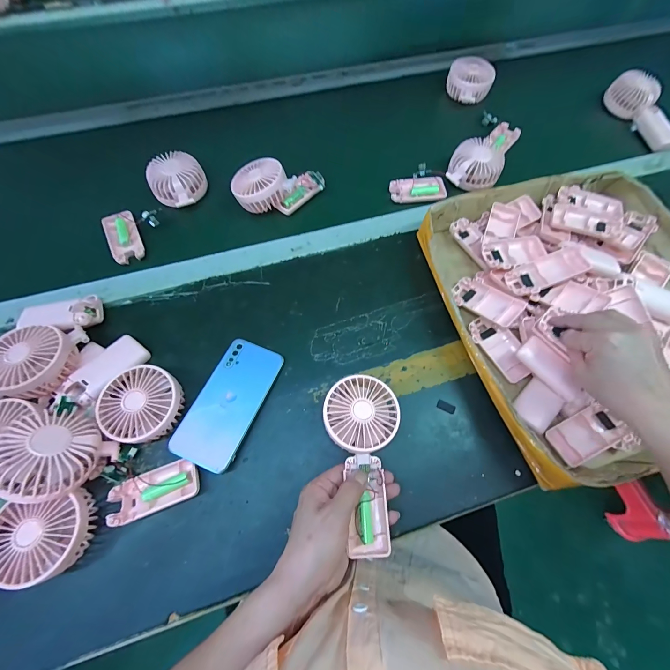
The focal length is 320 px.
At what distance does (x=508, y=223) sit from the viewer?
1.590 feet

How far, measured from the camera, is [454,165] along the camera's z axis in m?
0.542

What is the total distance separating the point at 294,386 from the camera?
1.388ft

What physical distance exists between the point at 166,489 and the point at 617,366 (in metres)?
0.486

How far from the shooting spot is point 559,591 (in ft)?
2.994

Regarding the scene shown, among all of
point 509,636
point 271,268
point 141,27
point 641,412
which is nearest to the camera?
point 509,636

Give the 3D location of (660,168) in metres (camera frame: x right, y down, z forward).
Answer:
(0.569, -0.291, 0.558)

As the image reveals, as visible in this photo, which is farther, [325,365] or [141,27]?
[141,27]

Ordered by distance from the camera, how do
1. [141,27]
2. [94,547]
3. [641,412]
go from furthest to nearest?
1. [141,27]
2. [94,547]
3. [641,412]

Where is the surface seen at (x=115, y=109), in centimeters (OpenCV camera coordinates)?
(-39.0, -40.1, 56.7)

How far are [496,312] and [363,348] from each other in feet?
0.605

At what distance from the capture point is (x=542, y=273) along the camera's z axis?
428 mm

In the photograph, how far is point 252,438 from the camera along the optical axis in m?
0.388

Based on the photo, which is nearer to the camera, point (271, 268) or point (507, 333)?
point (507, 333)

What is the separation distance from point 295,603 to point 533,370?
35.6cm

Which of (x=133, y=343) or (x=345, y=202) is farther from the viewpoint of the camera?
(x=345, y=202)

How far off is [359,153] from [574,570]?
4.308 ft

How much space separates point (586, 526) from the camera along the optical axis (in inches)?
37.37

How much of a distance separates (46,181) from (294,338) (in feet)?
2.128

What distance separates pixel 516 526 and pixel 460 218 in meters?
0.918

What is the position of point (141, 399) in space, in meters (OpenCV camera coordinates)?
(-0.226, 0.075, 0.373)

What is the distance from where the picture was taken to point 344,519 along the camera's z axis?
0.302m

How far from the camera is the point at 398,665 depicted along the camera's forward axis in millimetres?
204
